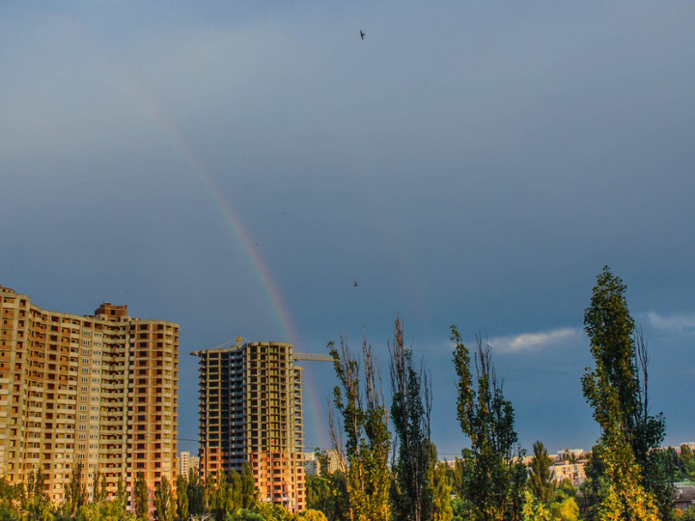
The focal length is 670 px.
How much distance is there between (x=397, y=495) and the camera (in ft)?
120

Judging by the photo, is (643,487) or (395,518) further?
(395,518)

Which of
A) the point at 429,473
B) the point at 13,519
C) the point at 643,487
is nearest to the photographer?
the point at 643,487

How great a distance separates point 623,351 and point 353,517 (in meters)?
15.8

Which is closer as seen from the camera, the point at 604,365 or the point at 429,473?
the point at 604,365

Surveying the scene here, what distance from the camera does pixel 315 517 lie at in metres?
78.3

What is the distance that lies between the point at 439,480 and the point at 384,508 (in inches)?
1378

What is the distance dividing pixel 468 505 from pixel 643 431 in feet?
33.3

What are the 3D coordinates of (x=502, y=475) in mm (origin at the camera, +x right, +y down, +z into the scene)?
(7165, 9934, 31273)

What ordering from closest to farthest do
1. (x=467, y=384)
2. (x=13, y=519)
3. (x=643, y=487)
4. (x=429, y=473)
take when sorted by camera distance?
(x=643, y=487) < (x=467, y=384) < (x=429, y=473) < (x=13, y=519)

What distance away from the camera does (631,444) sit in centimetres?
2801

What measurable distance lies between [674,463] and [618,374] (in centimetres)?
451

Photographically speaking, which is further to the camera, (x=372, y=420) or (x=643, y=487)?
(x=372, y=420)

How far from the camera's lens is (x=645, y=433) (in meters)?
28.1

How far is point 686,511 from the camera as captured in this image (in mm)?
68463

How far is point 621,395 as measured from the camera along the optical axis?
28902 mm

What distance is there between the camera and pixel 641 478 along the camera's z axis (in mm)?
26604

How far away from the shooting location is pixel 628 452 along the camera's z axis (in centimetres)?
2657

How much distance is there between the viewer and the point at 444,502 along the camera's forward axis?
2529 inches

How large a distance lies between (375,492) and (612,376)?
13.3 meters

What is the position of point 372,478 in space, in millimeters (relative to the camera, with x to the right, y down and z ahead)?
(1263, 11188, 34674)

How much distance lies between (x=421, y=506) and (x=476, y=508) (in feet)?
16.5

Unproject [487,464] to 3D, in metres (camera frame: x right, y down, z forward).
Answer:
(6.57, 9.55, 31.63)
